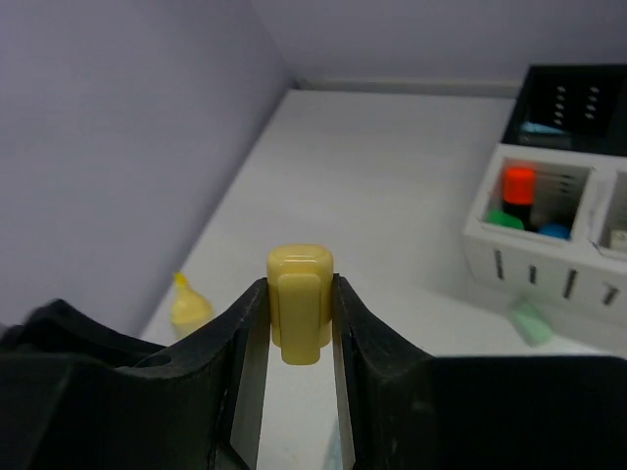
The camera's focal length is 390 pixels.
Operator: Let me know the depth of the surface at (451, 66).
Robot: roughly 60.9 centimeters
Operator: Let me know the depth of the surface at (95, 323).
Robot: roughly 23.2 centimeters
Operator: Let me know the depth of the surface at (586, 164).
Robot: roughly 33.9 centimeters
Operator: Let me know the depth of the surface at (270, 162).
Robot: roughly 72.9 centimeters
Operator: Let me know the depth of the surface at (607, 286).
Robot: roughly 32.0 centimeters
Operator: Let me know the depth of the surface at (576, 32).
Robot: roughly 48.0 centimeters
